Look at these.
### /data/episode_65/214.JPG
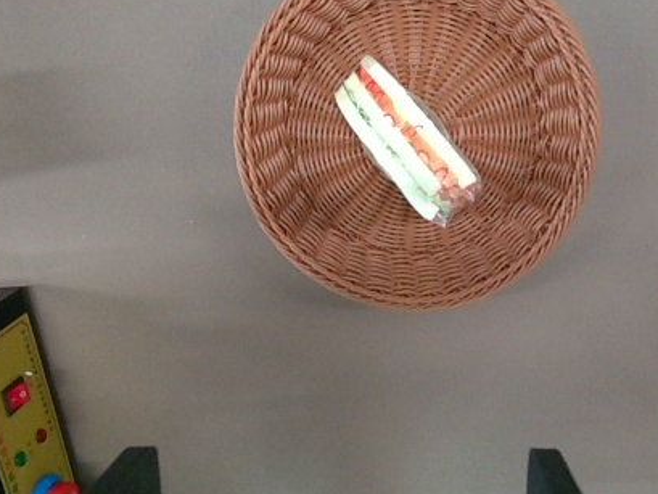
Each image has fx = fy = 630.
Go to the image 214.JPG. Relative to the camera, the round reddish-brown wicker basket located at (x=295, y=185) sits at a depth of 55.9 cm.
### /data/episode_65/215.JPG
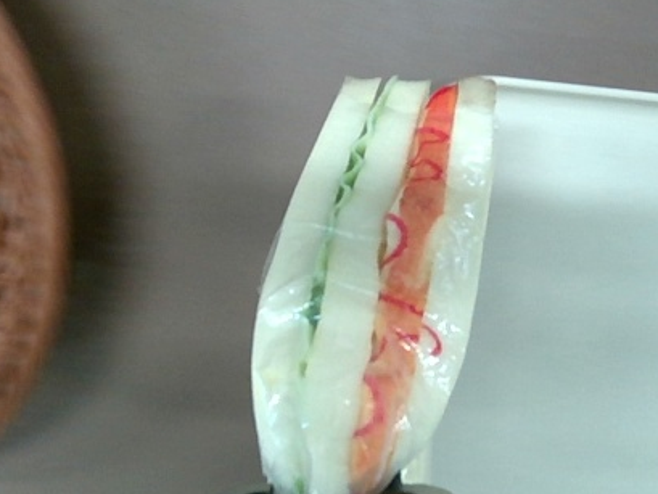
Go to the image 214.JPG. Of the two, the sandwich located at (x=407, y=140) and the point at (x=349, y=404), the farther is the point at (x=349, y=404).
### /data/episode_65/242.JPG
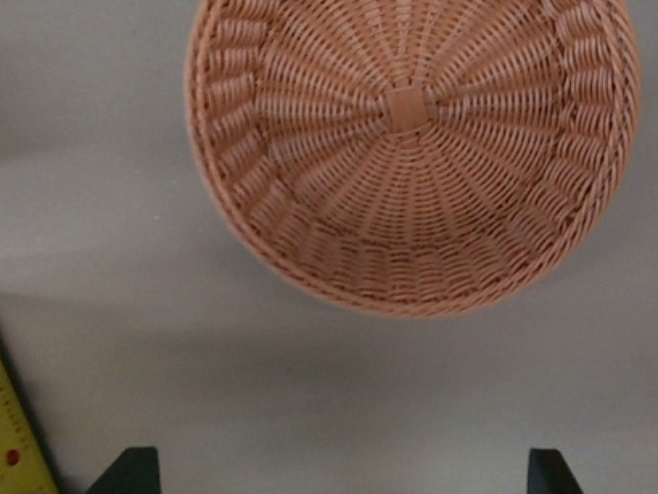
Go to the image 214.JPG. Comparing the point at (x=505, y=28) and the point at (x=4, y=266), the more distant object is the point at (x=4, y=266).
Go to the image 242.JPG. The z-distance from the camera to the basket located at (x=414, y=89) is 43.7 cm.
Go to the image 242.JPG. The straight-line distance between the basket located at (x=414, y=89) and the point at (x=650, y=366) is 31.3 cm.
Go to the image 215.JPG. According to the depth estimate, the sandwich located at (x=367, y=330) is 12.5 cm from the camera.
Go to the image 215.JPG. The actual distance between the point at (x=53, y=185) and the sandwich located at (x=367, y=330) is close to 16.0 cm.
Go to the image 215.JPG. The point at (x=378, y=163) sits 14.9 cm from the camera.
